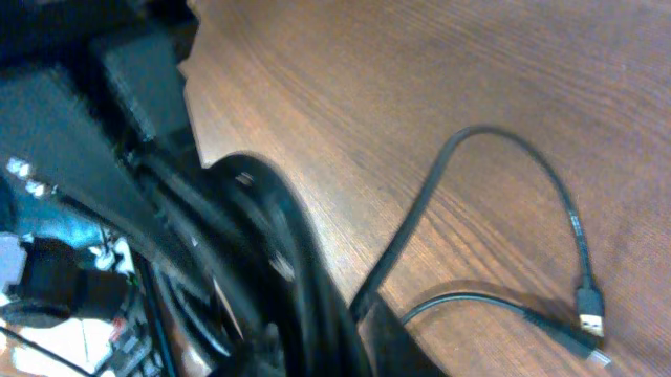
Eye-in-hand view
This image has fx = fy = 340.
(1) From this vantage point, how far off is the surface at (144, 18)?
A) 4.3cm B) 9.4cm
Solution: B
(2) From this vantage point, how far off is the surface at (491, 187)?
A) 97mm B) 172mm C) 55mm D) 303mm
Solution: D
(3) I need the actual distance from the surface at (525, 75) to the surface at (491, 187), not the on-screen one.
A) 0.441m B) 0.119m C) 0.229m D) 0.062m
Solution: B
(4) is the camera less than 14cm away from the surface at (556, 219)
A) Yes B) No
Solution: B
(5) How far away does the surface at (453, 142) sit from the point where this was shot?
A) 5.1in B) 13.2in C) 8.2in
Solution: B
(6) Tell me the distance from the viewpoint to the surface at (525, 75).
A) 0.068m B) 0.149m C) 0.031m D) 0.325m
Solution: D
